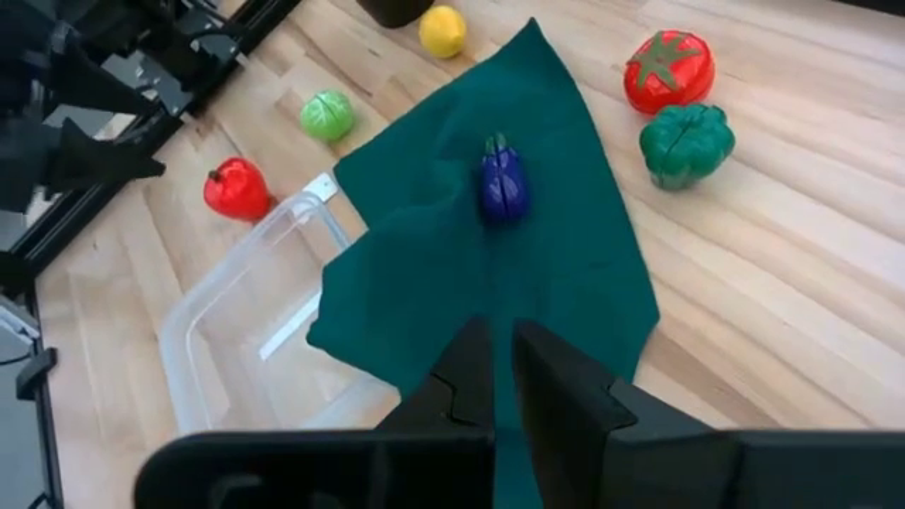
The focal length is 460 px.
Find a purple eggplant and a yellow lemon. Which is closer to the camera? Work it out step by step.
Purple eggplant: pixel (504, 185), depth ~ 32.1 cm
Yellow lemon: pixel (441, 28), depth ~ 41.8 cm
Compare the depths: 32.1 < 41.8
Answer: purple eggplant
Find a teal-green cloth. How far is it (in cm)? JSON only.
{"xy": [439, 267], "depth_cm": 28.5}
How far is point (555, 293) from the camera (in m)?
0.306
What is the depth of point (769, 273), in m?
0.261
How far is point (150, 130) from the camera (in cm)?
60.8
